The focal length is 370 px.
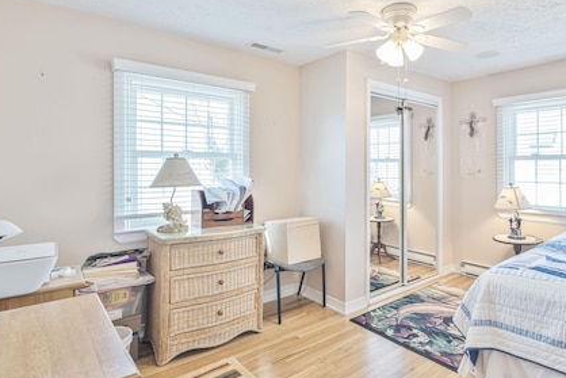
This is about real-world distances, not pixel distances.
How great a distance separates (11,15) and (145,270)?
6.39 ft

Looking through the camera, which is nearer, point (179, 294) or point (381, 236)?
point (179, 294)

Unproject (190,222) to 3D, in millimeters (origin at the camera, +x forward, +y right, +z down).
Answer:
(3357, -782, 283)

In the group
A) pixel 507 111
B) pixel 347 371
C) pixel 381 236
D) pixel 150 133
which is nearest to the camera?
pixel 347 371

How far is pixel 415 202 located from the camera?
4.53 metres

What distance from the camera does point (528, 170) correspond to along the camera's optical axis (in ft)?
12.3

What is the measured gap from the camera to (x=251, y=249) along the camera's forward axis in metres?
3.11

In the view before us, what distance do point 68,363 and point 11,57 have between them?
2287 millimetres

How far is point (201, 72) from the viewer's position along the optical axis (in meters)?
3.30

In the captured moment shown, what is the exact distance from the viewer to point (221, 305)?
296 cm

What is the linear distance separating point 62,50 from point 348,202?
252cm

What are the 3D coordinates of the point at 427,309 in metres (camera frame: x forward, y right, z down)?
(3.38, 1.38, 1.13)

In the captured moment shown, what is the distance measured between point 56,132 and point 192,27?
1.25 metres

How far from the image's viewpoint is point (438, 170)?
4.27m

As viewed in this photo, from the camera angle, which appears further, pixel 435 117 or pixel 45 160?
pixel 435 117

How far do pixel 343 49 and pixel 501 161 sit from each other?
231 centimetres

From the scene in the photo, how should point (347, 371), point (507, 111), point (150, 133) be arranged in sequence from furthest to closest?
1. point (507, 111)
2. point (150, 133)
3. point (347, 371)

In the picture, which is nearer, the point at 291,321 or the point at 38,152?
the point at 38,152

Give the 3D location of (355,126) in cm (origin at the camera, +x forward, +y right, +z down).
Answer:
(339, 71, -60)

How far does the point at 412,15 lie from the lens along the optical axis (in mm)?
2294

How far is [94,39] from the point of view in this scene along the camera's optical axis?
2844mm

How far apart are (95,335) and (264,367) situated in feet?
5.09

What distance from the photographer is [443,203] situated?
4355mm
